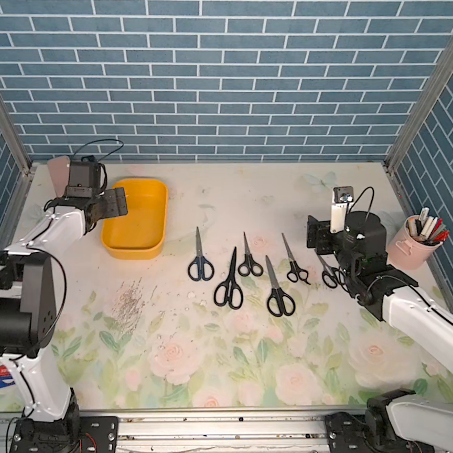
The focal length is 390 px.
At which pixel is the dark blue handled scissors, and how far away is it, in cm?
(200, 268), 99.1 cm
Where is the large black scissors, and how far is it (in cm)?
(229, 292), 94.8 cm
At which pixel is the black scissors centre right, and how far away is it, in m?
(280, 303), 0.930 m
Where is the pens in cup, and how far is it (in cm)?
(431, 229), 95.5 cm
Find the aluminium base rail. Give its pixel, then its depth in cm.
(171, 439), 76.7 cm
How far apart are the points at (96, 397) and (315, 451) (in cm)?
44.7
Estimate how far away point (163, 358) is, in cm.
85.2
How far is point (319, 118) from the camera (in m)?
1.139
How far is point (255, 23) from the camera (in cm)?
92.4
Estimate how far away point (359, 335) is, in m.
0.895
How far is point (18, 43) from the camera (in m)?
0.958
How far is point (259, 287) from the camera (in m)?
0.961
